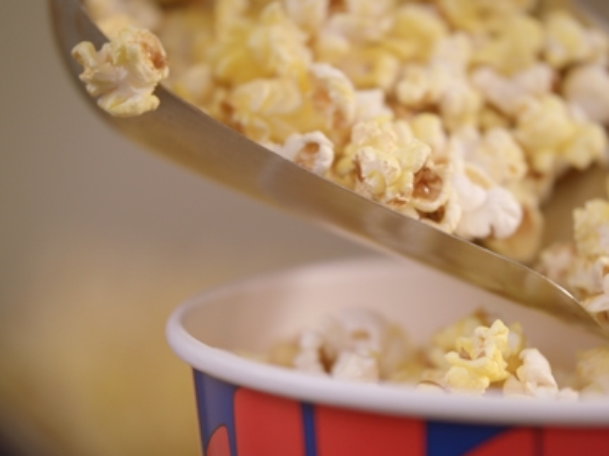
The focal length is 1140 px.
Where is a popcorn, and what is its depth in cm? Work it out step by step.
Pixel: (124, 71)
Edges: (79, 76), (167, 68)
Size in the image = √((167 − 79)² + (76 − 68)²) = 88 px
Real size ≈ 2.5 cm
Depth = focal length × real size ÷ size in the image = 1140 × 2.5 ÷ 88 = 32.4 cm
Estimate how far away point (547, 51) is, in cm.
42.9
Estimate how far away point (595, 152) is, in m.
0.415
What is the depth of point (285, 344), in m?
0.393
